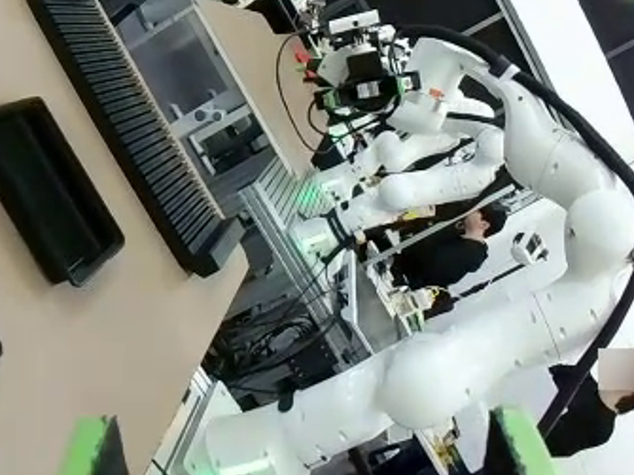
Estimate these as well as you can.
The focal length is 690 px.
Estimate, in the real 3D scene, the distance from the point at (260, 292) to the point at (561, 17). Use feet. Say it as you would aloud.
Twelve feet
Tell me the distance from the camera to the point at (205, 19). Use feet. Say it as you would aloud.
Seven feet
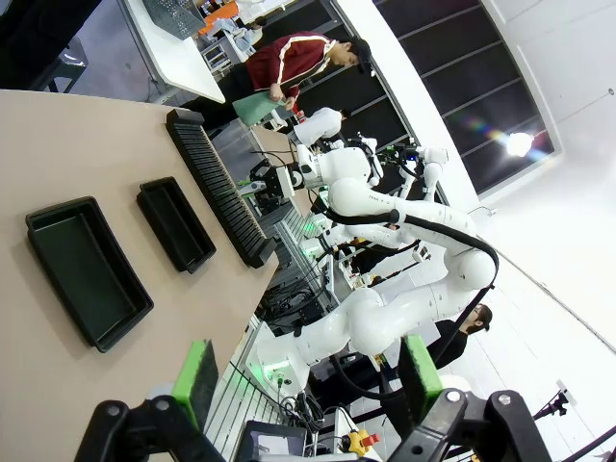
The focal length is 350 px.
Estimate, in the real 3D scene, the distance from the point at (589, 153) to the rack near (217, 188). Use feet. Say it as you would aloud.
Sixteen feet
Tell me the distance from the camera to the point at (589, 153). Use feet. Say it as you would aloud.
Eleven feet
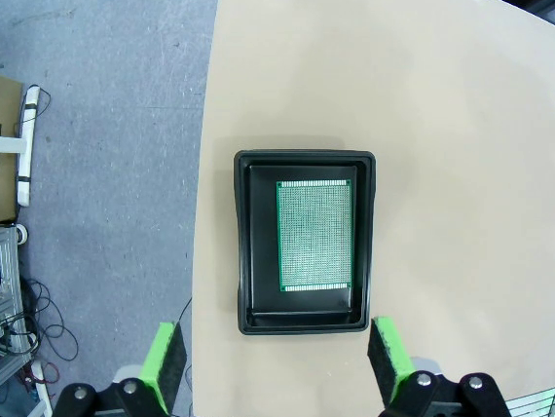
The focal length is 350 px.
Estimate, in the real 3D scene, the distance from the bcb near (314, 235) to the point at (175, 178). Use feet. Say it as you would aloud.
Three feet
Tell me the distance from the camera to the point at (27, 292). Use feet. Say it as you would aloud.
Four feet
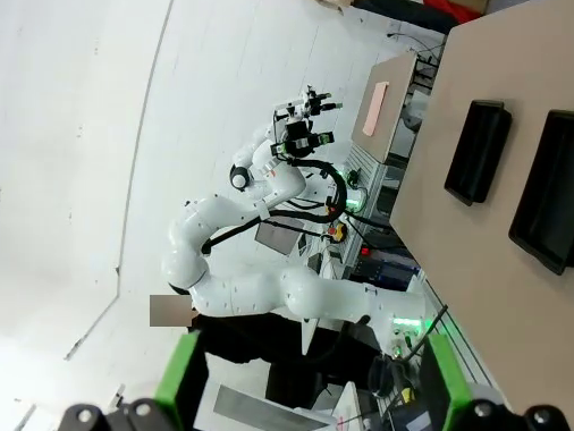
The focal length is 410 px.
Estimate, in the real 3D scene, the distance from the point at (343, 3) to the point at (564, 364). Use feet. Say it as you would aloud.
Eleven feet
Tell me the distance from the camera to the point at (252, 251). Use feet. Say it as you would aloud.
Twelve feet
